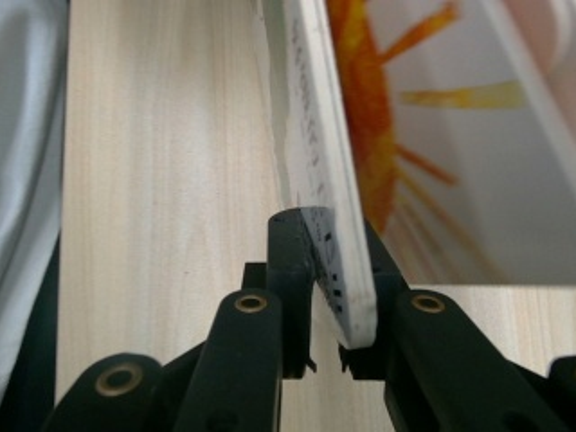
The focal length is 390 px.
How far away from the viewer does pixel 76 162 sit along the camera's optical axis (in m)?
0.189

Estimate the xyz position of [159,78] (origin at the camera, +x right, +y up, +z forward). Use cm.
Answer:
(-6.6, 7.0, 19.7)

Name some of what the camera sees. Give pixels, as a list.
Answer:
- single cover (332, 207)

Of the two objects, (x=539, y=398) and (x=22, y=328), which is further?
(x=22, y=328)

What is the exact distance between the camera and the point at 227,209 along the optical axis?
18.7 centimetres

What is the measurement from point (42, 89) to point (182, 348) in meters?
0.157

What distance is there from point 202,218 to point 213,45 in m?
0.091

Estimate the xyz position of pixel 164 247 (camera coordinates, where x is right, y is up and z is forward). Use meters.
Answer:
(-0.058, -0.015, 0.183)

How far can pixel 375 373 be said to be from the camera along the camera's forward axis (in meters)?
0.076

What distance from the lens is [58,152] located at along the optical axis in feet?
0.680

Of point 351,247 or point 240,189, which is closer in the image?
point 351,247

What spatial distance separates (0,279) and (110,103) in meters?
0.117

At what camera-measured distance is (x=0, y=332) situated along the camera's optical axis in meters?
0.218

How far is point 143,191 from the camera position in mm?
187

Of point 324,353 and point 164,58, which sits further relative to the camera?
point 164,58

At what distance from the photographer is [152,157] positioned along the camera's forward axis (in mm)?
190

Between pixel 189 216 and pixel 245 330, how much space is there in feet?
0.429

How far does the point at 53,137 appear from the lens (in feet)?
0.680
